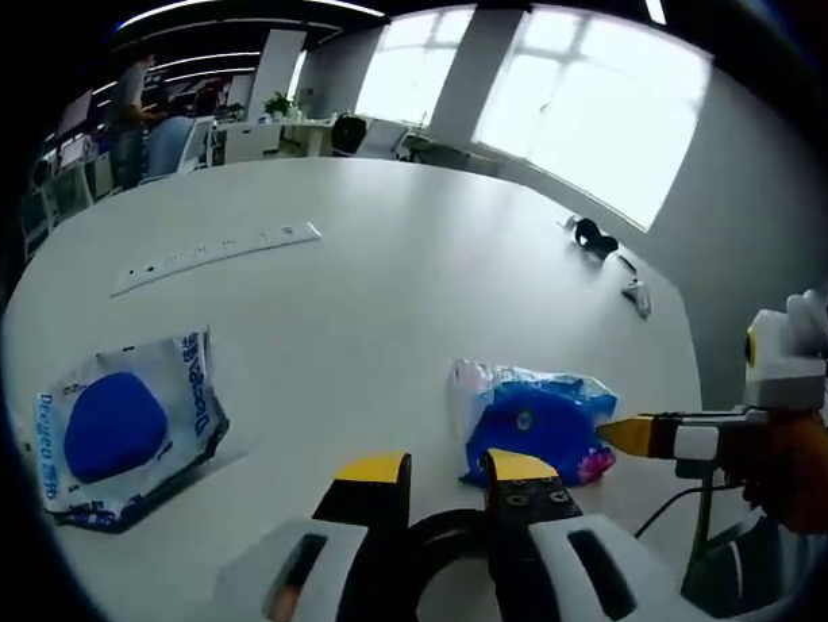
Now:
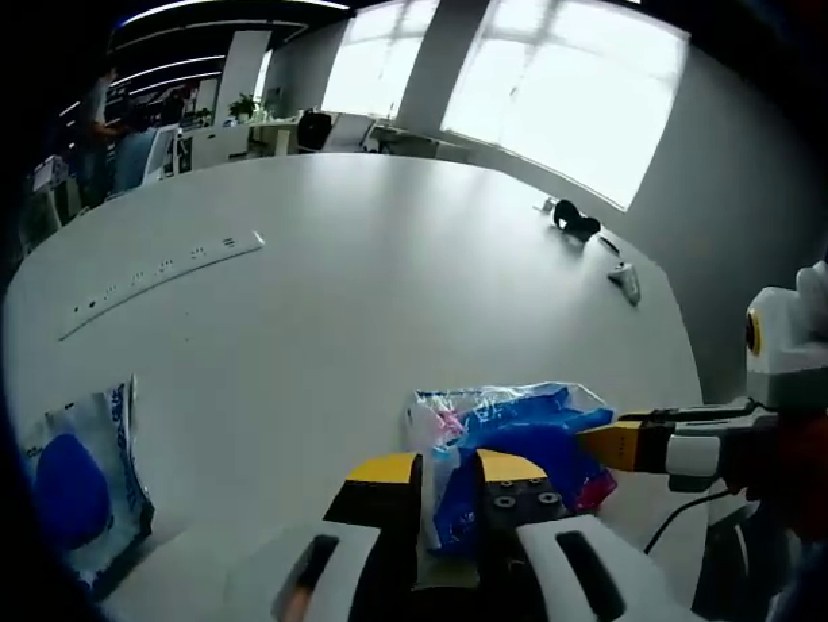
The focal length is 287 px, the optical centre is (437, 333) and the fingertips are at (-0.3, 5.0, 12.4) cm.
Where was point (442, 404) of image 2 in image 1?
[482, 370]
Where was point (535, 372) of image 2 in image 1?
[555, 365]
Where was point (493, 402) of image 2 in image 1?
[521, 379]
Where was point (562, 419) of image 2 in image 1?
[575, 398]
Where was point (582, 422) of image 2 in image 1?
[593, 404]
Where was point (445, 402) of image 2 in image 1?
[483, 370]
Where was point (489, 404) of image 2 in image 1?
[518, 380]
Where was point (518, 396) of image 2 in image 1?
[541, 379]
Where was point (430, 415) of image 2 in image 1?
[474, 372]
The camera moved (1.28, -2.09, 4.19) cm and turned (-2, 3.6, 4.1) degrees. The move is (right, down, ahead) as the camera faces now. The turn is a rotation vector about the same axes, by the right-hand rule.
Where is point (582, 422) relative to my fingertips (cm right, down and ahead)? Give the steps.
Match in image 1: (593, 404)
Lens distortion: too large to triangulate
Depth ≈ 16.3 cm
Right of the camera ≈ 9.4 cm
Down from the camera ≈ 5.8 cm
Offset = (right, down, depth) − fingertips = (9.4, 5.8, 16.3) − (-0.3, 5.0, 12.4) = (9.7, 0.8, 3.9) cm
Between the fingers? no
